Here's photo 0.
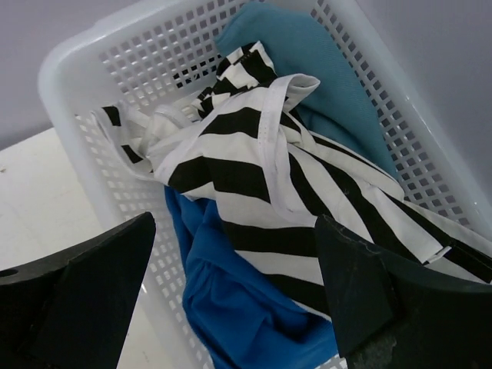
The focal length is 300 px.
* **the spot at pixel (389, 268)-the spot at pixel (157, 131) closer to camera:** The spot at pixel (389, 268).
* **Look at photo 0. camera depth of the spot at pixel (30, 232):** 31.6 centimeters.
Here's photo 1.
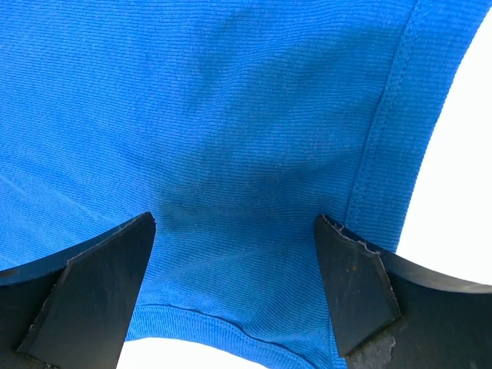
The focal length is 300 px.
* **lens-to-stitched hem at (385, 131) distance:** 12.4 centimeters.
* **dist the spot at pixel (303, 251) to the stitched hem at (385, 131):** 7.0 centimeters.
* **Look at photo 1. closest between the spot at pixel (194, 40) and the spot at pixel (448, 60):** The spot at pixel (448, 60).
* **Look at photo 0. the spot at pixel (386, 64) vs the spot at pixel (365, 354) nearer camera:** The spot at pixel (365, 354).
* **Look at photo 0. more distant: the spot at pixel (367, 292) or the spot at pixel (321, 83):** The spot at pixel (321, 83).
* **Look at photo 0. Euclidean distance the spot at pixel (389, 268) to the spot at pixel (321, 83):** 22.6 centimeters.
